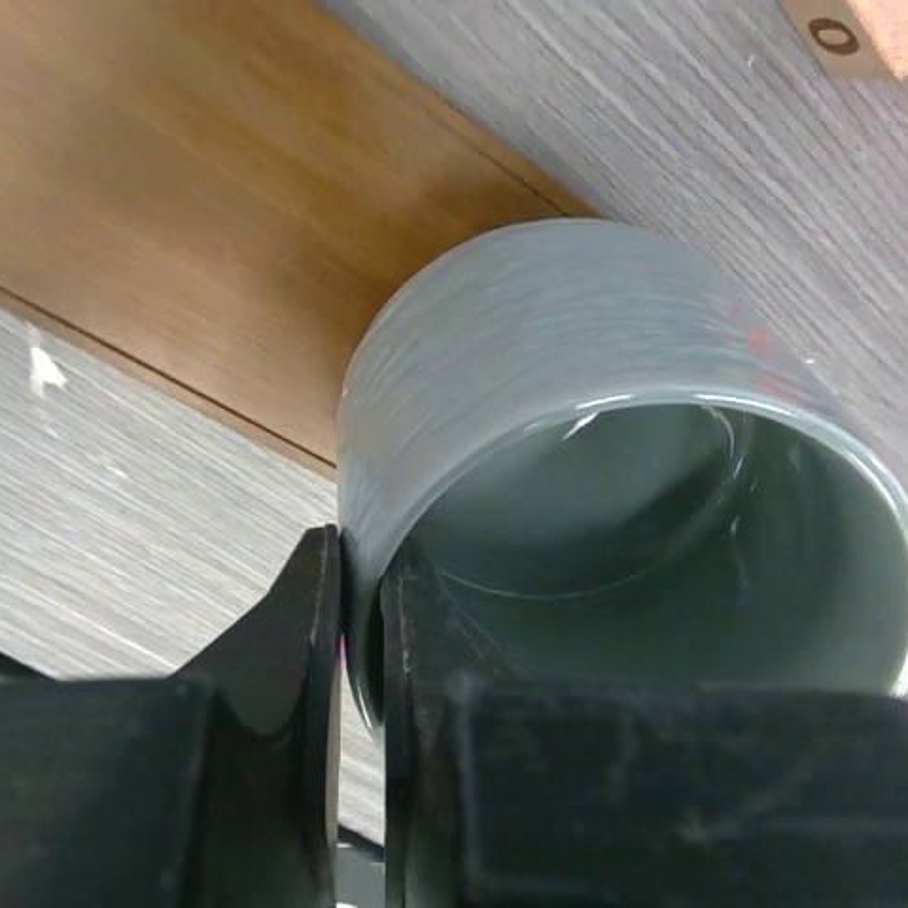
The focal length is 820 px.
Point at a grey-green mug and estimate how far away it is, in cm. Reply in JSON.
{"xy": [625, 477], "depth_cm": 20.4}
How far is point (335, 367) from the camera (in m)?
0.224
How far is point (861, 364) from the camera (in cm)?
26.8
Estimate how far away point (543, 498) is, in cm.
20.4
